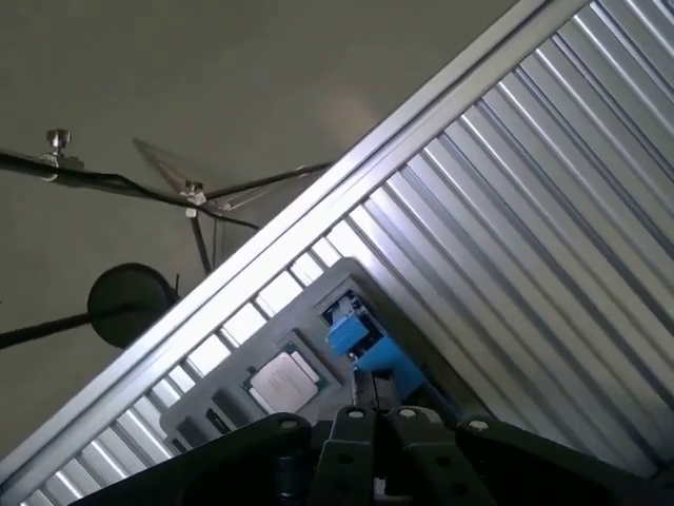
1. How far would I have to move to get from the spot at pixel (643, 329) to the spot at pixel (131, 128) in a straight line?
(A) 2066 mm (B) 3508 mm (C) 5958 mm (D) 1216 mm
(D) 1216 mm
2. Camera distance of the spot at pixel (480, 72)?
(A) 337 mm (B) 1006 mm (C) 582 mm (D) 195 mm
(A) 337 mm
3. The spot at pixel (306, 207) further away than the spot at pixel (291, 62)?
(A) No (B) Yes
(A) No
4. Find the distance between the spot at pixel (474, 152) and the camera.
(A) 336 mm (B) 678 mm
(A) 336 mm
